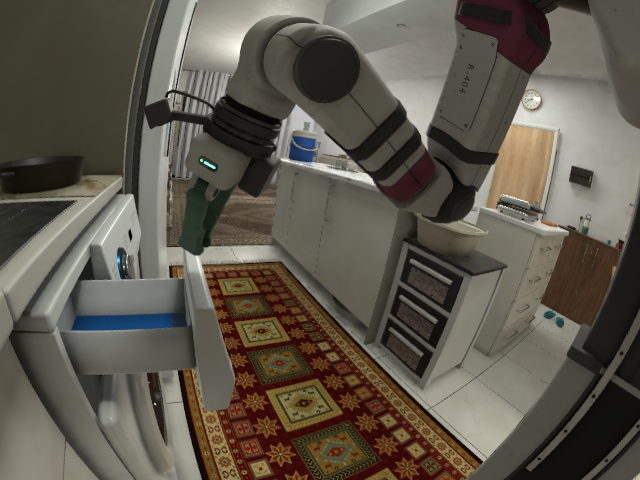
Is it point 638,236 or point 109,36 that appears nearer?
point 638,236

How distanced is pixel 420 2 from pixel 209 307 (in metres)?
2.318

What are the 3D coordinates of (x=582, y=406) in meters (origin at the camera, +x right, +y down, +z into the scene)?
(0.304, 0.193, 0.182)

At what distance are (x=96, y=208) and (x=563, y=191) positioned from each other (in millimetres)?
3956

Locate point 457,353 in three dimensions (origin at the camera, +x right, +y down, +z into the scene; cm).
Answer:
(73.8, 60.9, 130.6)

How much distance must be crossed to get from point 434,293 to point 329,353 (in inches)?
25.59

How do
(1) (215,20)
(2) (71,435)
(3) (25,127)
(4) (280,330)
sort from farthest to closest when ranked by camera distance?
(1) (215,20)
(4) (280,330)
(3) (25,127)
(2) (71,435)

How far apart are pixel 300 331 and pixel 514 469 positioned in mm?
1441

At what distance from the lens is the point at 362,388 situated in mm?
1223

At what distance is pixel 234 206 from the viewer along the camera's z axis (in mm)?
4346

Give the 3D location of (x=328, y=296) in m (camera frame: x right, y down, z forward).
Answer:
(0.064, 0.424, 2.089)

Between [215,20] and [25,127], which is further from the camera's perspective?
[215,20]

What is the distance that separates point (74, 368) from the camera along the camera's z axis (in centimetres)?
22.7

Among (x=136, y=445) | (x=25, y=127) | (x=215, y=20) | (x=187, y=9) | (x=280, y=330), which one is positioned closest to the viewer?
(x=136, y=445)

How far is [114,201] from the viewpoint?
0.572 m

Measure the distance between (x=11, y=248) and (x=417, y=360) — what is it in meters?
1.510

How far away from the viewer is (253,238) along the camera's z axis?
9.985 ft

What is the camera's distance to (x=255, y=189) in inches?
9.53

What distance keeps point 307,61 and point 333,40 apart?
2.0 centimetres

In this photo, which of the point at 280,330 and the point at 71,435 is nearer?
the point at 71,435

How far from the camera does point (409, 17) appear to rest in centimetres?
172.3

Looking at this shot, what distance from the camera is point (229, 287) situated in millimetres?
1947

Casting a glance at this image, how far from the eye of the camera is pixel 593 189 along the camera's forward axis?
210.4 centimetres
